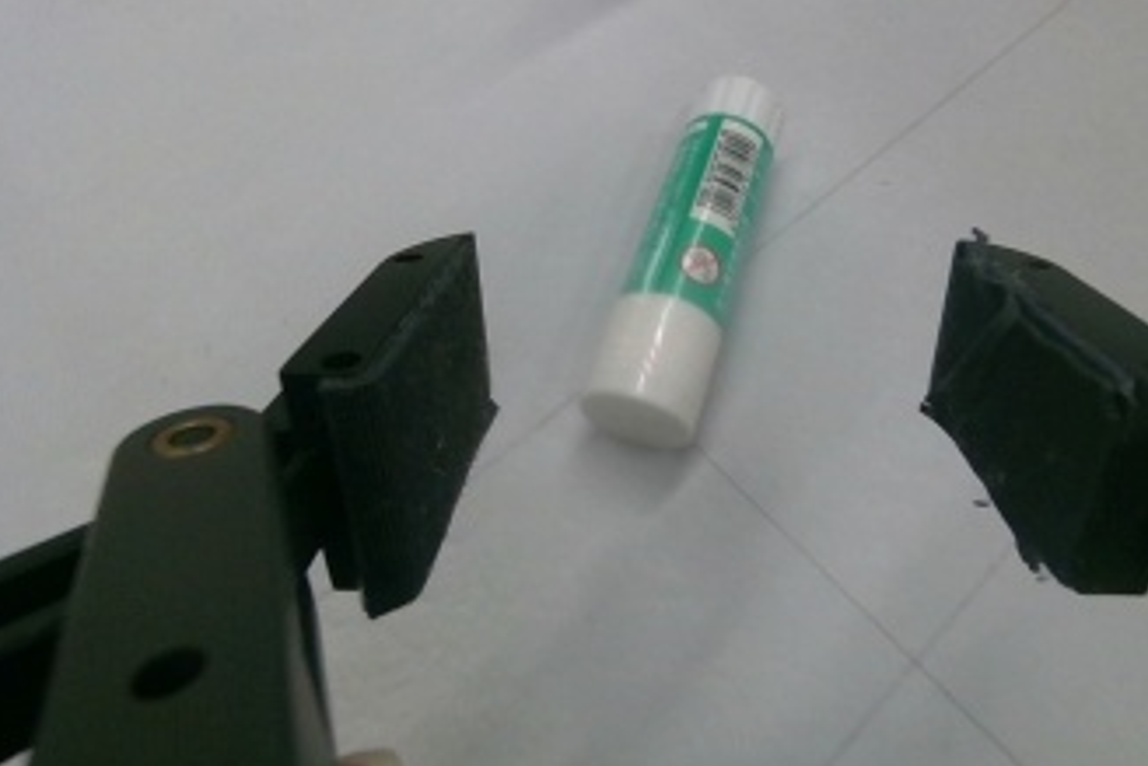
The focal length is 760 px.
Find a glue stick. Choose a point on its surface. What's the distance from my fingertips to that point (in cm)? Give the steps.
Where the fingertips would meet: at (695, 331), depth: about 10.8 cm
Glue stick: at (670, 316), depth: about 16.2 cm
Forward = object depth - fingertip depth = 16.2 - 10.8 = 5.4 cm
Right of the fingertips: about -0.3 cm
Down from the fingertips: about -0.5 cm
Distance = sqrt(forward^2 + right^2 + down^2) = sqrt(5.4^2 + (-0.3)^2 + (-0.5)^2) = 5.4 cm
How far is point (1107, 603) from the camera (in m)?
0.16
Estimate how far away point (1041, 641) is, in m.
0.16
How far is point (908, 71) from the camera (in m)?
0.23
